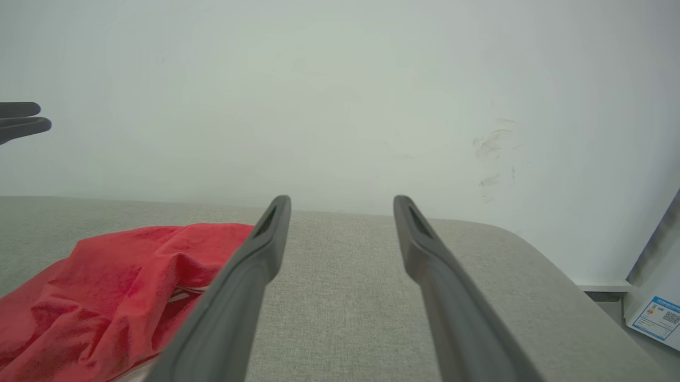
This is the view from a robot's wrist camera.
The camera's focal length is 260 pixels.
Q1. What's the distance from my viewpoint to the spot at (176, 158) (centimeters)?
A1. Roughly 61.8cm from the viewpoint.

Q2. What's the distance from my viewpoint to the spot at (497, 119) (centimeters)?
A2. Roughly 56.7cm from the viewpoint.

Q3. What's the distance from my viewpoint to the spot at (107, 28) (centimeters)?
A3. Roughly 51.8cm from the viewpoint.

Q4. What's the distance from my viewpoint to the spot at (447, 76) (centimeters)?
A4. Roughly 53.8cm from the viewpoint.

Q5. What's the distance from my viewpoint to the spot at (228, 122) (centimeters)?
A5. Roughly 58.4cm from the viewpoint.

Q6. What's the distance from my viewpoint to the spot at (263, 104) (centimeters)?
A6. Roughly 56.9cm from the viewpoint.

